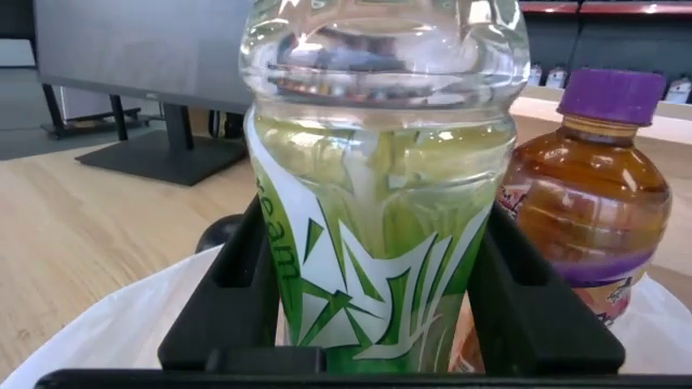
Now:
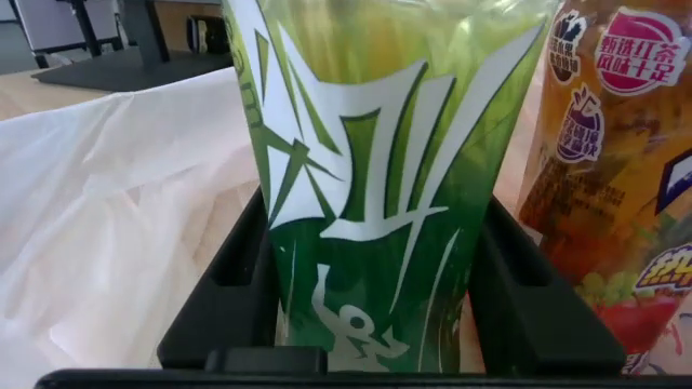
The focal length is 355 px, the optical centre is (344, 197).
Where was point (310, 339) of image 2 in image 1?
out of view
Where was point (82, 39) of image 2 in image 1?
[109, 116]
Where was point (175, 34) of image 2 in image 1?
[199, 122]
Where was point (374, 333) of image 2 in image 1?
out of view
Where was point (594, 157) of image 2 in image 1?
hidden
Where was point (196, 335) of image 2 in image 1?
on the gripper
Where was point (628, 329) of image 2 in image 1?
out of view
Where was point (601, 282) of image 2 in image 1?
out of view
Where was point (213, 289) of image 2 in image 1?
on the gripper
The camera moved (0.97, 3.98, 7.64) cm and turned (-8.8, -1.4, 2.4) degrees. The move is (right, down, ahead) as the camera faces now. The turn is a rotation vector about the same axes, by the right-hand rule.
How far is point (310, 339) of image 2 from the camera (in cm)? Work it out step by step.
Same point in image 1: out of view, so can't triangulate
Depth by eye ≈ 9.3 cm
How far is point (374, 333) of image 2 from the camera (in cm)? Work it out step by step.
Same point in image 1: out of view, so can't triangulate
Depth by eye ≈ 8.8 cm
